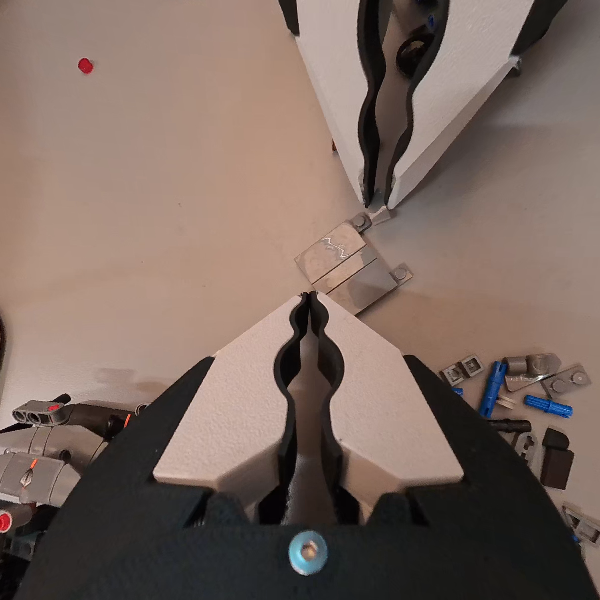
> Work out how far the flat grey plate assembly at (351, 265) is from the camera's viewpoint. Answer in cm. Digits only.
15.4
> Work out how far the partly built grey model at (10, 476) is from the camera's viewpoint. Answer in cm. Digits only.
11.7
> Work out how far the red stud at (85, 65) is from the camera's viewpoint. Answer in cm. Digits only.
21.7
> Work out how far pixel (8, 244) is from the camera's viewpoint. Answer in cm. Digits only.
21.0
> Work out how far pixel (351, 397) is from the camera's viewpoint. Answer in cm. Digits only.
7.9
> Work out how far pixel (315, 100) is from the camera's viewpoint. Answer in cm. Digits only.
18.0
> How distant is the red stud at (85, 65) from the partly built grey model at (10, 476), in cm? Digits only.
23.2
